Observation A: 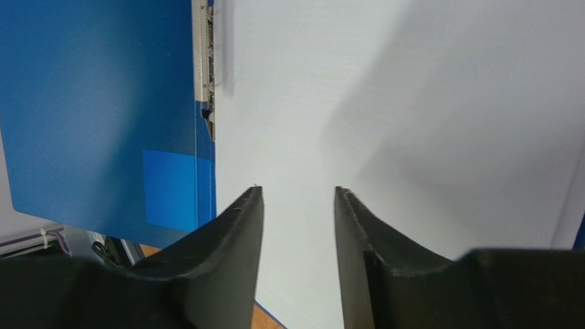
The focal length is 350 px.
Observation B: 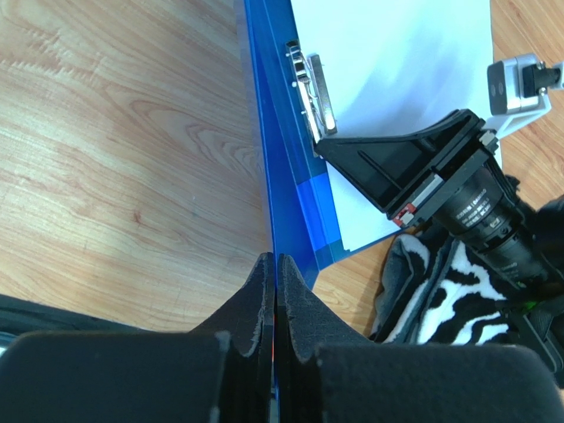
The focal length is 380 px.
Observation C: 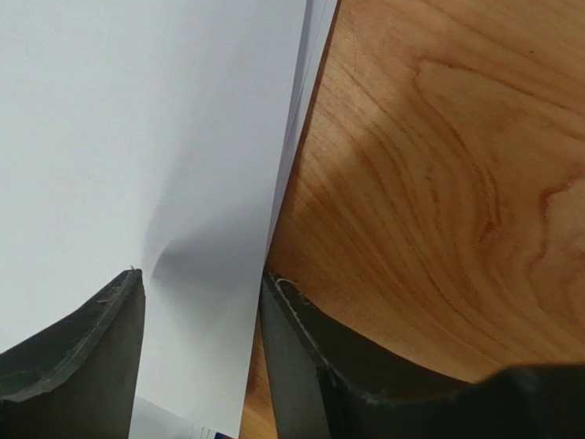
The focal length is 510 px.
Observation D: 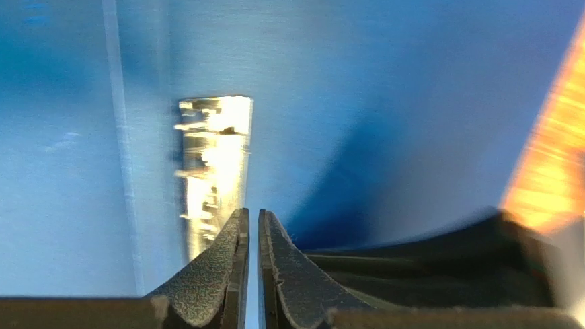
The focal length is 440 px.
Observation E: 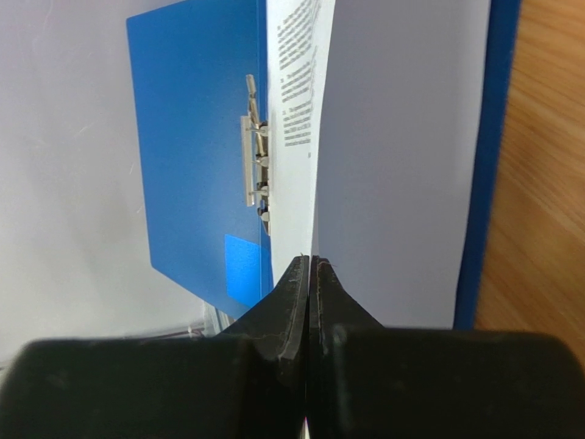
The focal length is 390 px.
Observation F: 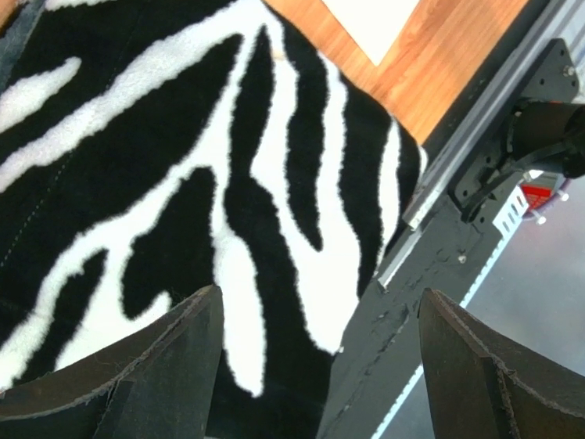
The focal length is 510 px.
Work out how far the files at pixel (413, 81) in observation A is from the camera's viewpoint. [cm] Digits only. 15.3
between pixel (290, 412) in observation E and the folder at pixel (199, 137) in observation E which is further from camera folder at pixel (199, 137) in observation E
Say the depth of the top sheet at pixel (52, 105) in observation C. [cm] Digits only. 15.7
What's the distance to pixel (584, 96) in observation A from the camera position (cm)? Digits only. 11.3
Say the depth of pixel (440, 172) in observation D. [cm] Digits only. 28.1
